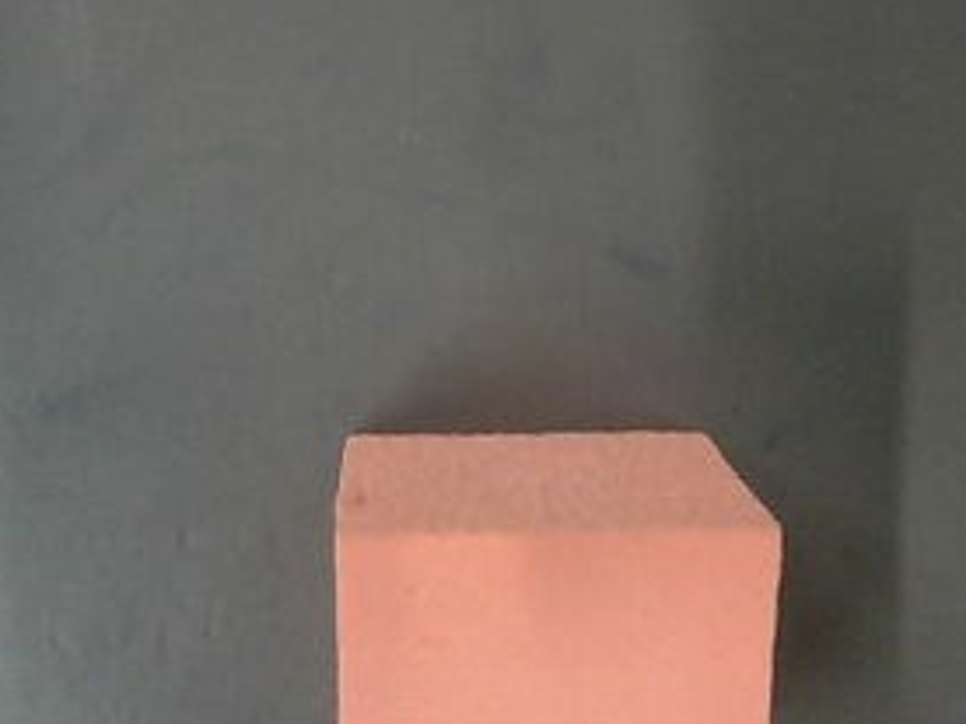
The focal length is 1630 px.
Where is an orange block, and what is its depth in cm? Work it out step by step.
Pixel: (554, 617)
Opposite edges: (341, 711), (768, 711)
Apparent size = 768 − 341 = 427 px
Physical size ≈ 5.6 cm
Distance from the camera = focal length × physical size / apparent size = 1630 × 5.6 / 427 = 21.4 cm
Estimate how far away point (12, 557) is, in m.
0.260
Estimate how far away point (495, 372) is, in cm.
26.1
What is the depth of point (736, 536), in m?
0.209
